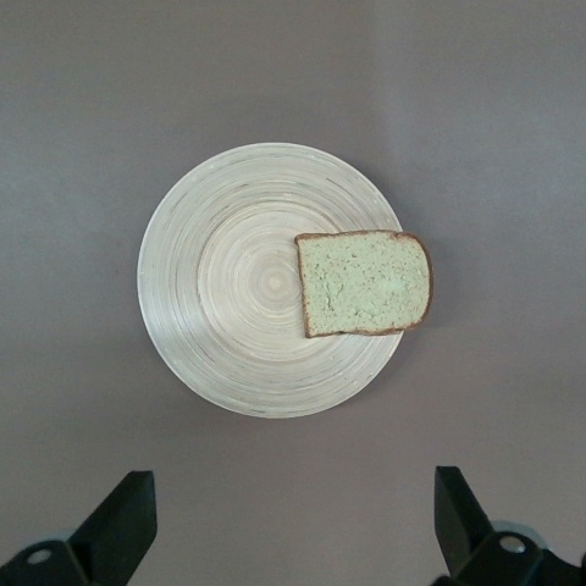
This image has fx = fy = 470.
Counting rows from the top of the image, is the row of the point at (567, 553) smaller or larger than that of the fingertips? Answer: The row number is larger for the point at (567, 553).
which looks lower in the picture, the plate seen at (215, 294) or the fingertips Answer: In the picture, the fingertips appear lower than the plate seen at (215, 294).
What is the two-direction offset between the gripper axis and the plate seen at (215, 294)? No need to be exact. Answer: 12 cm to the left and 3 cm up, roughly.
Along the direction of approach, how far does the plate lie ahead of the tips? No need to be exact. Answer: Close to 39 cm.
